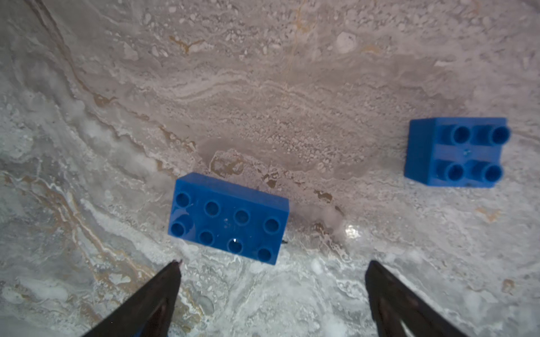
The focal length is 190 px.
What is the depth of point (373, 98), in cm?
10.8
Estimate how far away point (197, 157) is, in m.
0.12
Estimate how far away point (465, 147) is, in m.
0.09
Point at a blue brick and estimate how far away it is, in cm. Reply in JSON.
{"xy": [227, 216], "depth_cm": 10.2}
